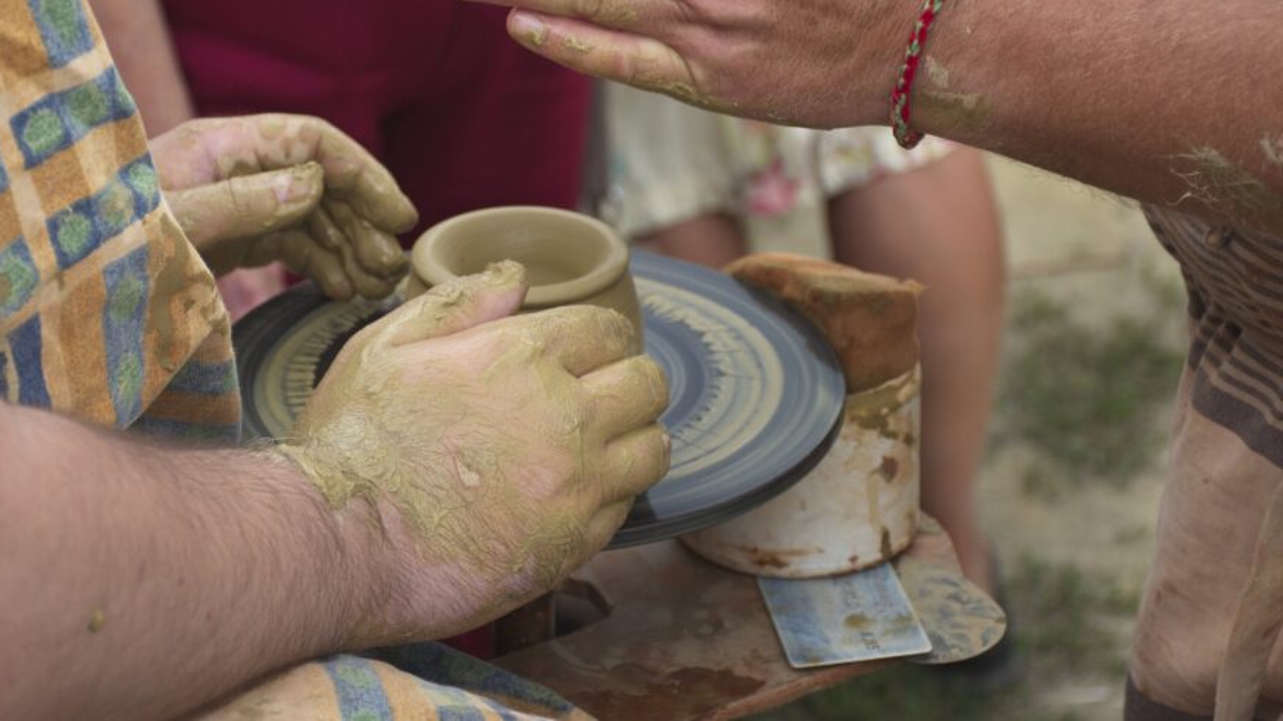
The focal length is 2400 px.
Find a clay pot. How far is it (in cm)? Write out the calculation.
Pixel: (534, 244)
Edge pixels: (417, 242), (628, 270)
Apparent size = √((628 − 417)² + (270 − 242)²) = 213 px
Actual size ≈ 8.2 cm
Depth = focal length × actual size / apparent size = 2400 × 8.2 / 213 = 92.4 cm
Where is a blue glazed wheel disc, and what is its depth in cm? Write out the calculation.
Pixel: (687, 333)
Edge pixels: (239, 346), (840, 409)
Apparent size = √((840 − 239)² + (409 − 346)²) = 604 px
Actual size ≈ 23.1 cm
Depth = focal length × actual size / apparent size = 2400 × 23.1 / 604 = 91.8 cm
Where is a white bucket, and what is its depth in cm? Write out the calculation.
Pixel: (836, 496)
Edge pixels: (745, 573), (920, 424)
Apparent size = √((920 − 745)² + (573 − 424)²) = 230 px
Actual size ≈ 8.8 cm
Depth = focal length × actual size / apparent size = 2400 × 8.8 / 230 = 91.8 cm
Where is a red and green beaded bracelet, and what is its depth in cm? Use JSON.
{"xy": [921, 34], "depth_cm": 82.3}
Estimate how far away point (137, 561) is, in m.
0.69
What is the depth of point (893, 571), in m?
0.93
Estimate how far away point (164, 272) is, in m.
0.76
